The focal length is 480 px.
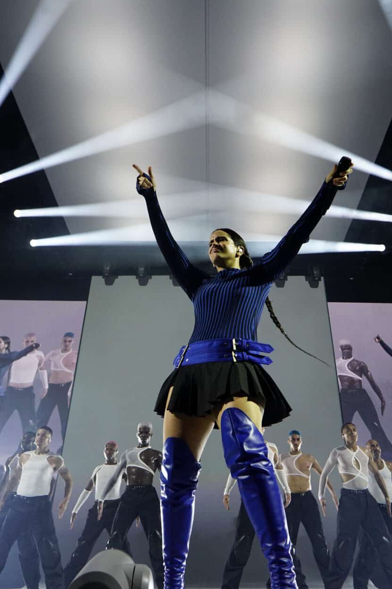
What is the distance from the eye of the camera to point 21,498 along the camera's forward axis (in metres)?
5.53

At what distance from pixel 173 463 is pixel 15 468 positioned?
16.9 ft

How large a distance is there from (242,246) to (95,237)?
531 cm

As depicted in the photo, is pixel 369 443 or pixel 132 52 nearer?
pixel 132 52

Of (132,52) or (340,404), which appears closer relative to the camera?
(132,52)

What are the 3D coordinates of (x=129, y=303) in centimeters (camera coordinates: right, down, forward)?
(-100, 13, 729)

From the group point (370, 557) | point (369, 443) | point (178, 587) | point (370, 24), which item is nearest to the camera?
point (178, 587)

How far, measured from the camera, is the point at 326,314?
702 centimetres

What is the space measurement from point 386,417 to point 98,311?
4288mm

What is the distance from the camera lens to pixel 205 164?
5.49 metres

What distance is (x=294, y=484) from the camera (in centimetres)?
560

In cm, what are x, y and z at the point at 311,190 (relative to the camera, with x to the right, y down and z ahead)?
(143, -129, 588)

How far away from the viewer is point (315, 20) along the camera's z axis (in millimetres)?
3842

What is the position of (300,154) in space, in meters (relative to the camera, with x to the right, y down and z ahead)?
(1.15, -1.54, 5.24)

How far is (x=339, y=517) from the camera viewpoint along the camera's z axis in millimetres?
5416

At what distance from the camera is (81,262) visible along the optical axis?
7.26m

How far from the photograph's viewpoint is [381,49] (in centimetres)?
410

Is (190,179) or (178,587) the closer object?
(178,587)

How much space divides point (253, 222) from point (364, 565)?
4.18 metres

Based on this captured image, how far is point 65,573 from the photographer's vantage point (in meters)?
5.29

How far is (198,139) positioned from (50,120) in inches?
61.2

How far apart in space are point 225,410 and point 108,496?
4870 mm

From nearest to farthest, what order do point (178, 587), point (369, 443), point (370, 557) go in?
point (178, 587), point (370, 557), point (369, 443)
